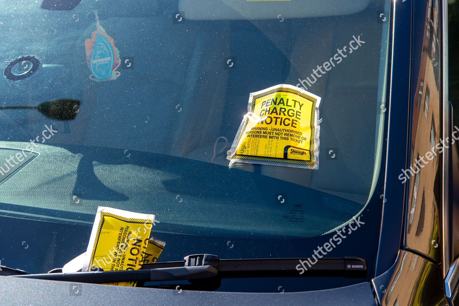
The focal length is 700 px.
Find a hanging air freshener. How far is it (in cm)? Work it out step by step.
Location: (102, 54)
Opposite edges: (94, 10), (106, 80)
Apparent span = √((106 - 94)² + (80 - 10)²) = 71 px
Physical span ≈ 14.5 cm
Depth = focal length × physical span / apparent span = 700 × 14.5 / 71 = 143.0 cm
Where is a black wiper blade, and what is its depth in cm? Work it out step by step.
Location: (215, 270)
Opposite edges: (12, 276), (364, 265)
Apparent span = √((364 - 12)² + (276 - 265)²) = 352 px
Physical span ≈ 55.9 cm
Depth = focal length × physical span / apparent span = 700 × 55.9 / 352 = 111.2 cm
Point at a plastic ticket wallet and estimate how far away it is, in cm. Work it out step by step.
Location: (279, 129)
Opposite edges: (230, 160), (319, 102)
Apparent span = √((319 - 230)² + (160 - 102)²) = 106 px
Physical span ≈ 19.1 cm
Depth = focal length × physical span / apparent span = 700 × 19.1 / 106 = 126.1 cm
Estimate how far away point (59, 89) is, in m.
1.41
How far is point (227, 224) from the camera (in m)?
1.19
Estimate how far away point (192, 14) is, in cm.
142.6
